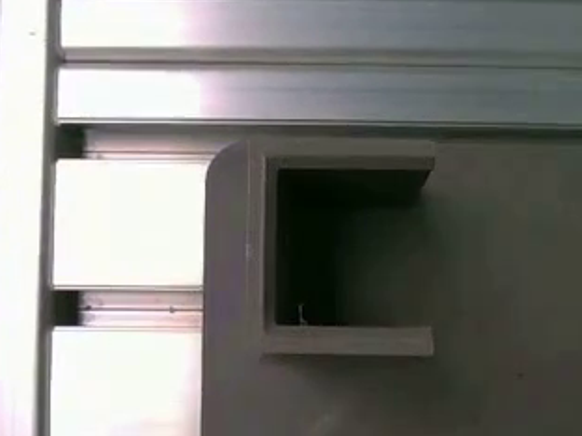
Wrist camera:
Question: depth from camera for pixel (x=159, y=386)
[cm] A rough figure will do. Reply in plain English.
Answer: Maybe 17 cm.

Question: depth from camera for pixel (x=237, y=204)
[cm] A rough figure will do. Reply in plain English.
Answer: Maybe 17 cm.

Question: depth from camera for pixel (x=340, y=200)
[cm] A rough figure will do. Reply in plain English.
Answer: Maybe 16 cm.

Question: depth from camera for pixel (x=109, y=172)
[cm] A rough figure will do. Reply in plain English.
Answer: Maybe 18 cm.

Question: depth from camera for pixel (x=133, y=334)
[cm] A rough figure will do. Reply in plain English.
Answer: Maybe 18 cm.

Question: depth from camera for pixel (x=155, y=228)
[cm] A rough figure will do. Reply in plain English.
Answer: Maybe 18 cm.

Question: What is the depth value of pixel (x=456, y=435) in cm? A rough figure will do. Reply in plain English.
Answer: 16 cm from the camera.

